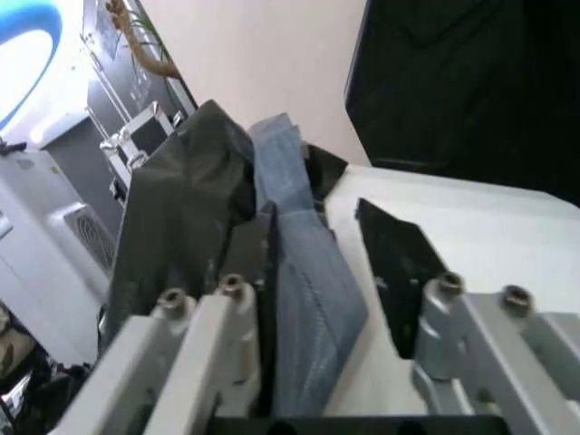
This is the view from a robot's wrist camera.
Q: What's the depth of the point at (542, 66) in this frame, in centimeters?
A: 27.5 centimeters.
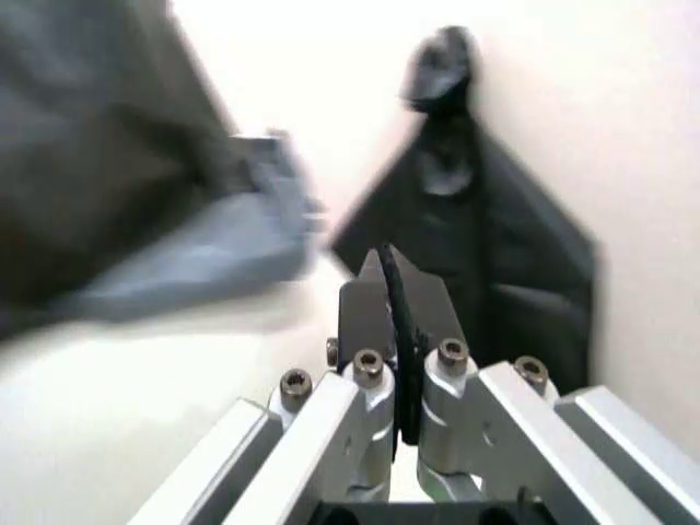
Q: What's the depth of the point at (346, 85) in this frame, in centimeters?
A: 46.2 centimeters.
